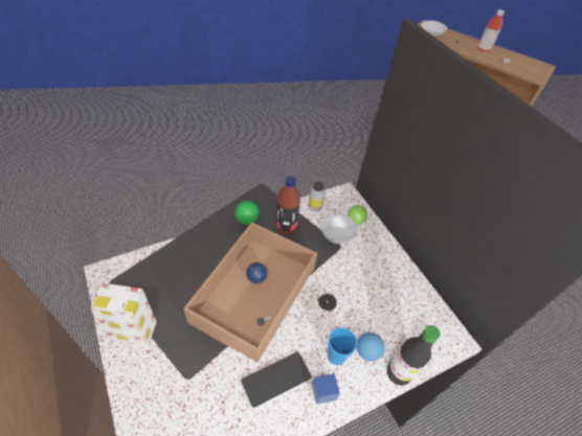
the point at (280, 288) depth from viewpoint - 42 in
the bottle @ (412, 357) depth from viewpoint - 32 in
measured distance the point at (243, 311) to the bottle @ (412, 357) - 16 in
viewer distance to the cup @ (341, 345) - 38 in
the bowl @ (338, 228) range from camera - 47 in
